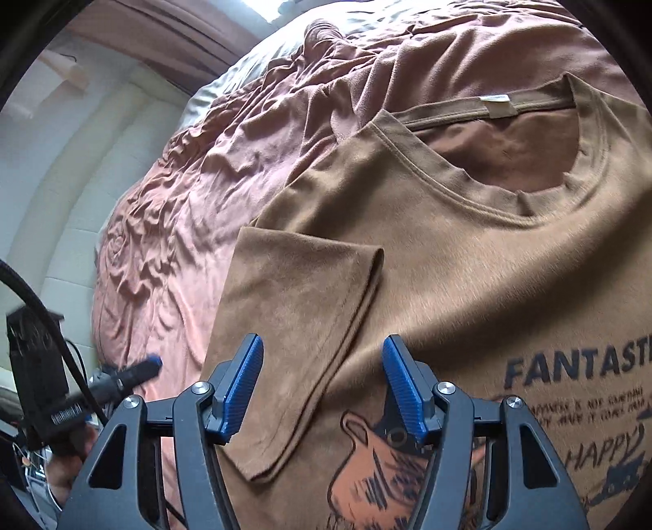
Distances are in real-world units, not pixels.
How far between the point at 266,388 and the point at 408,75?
303 mm

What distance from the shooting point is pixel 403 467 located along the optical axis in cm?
10.2

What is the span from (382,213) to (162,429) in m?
0.172

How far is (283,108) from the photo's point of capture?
0.297 meters

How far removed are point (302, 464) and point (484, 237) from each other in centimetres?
17.7

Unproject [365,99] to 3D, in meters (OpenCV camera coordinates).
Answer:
(0.043, -0.169, 0.201)

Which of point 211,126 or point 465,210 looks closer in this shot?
point 465,210

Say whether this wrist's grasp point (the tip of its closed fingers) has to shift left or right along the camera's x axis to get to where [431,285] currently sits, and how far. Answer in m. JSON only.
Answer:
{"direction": "right", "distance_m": 0.059}

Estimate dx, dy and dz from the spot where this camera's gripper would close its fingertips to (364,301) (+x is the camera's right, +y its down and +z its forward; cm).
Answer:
(2.4, -2.3, 2.2)

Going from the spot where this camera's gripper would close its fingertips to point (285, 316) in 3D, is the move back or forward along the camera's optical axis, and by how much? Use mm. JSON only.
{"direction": "forward", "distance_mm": 52}

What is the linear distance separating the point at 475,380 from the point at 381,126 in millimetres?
185

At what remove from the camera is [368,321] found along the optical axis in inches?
5.90

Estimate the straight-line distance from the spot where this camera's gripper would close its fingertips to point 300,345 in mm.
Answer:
40

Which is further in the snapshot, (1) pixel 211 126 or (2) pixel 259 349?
(1) pixel 211 126

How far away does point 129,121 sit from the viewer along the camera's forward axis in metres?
0.769

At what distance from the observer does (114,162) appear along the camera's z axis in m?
0.717

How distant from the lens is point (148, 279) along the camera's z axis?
436 mm

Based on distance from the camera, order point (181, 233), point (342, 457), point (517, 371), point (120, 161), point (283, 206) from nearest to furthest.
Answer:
point (517, 371), point (342, 457), point (283, 206), point (181, 233), point (120, 161)

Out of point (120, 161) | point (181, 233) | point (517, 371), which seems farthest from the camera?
point (120, 161)

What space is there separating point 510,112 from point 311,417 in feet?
0.833

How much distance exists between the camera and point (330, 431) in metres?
0.138

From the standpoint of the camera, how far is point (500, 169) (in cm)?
12.6

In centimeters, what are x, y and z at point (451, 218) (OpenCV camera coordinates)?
(7.8, -3.5, 13.8)

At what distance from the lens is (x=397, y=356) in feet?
0.333

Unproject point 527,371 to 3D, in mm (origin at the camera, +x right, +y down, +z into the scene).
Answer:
(98, 44, 87)

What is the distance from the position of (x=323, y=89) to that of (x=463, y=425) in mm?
325

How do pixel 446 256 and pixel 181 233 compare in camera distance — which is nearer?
pixel 446 256
